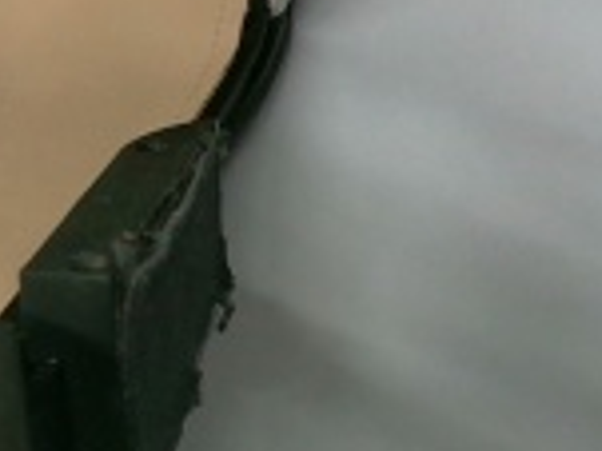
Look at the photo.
Prompt: What's the extra depth of the surface at 540,125 beyond the surface at 153,401? Report lengths in m. Just the number.
Response: 0.098

Prompt: What's the extra depth of the surface at 340,449 beyond the surface at 117,449? Report lengths in m. Just the number.
Response: 0.089

Prompt: What's the extra depth of the surface at 301,69 beyond the surface at 197,269? Report lengths in m. Just the number.
Response: 0.102

Prompt: Checking: how far is the surface at 536,261 from my camera right now? Report lengths in m. Just the number.
Response: 0.170

